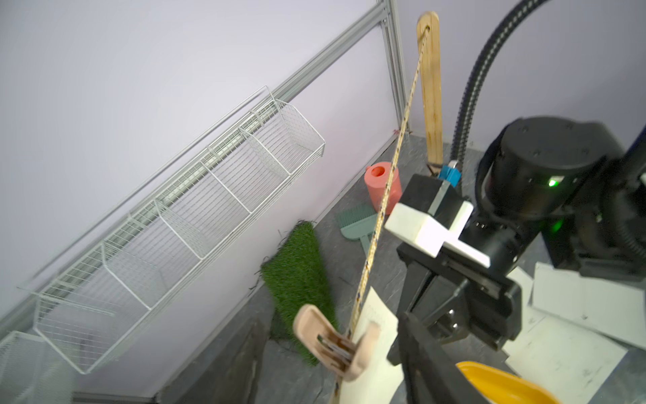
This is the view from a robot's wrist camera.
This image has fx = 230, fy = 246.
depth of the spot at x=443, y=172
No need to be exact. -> about 17 centimetres
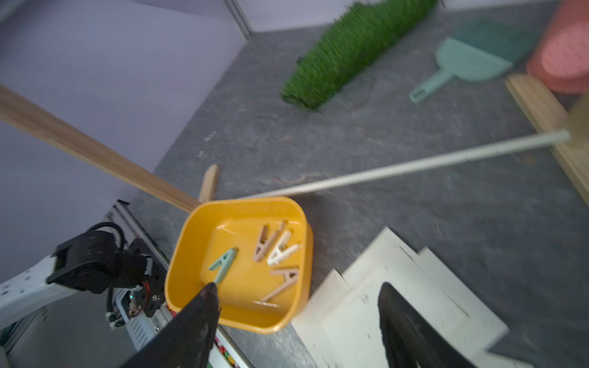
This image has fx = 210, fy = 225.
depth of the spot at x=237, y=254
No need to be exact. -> about 38 centimetres
